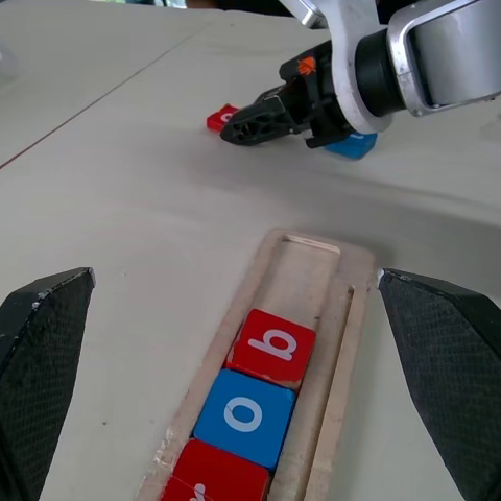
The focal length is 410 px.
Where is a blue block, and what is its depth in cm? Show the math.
Pixel: (244, 418)
Edges: (207, 400), (285, 431)
Span in pixels = sqrt((285 - 207)^2 + (431 - 400)^2) = 84 px
Real span ≈ 3.0 cm
Distance = focal length * real span / span in pixels = 410 * 3.0 / 84 = 14.6 cm
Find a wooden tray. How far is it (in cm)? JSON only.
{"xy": [312, 281], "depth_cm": 20.8}
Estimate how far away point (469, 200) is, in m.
0.26
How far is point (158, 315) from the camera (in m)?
0.20
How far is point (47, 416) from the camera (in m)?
0.07
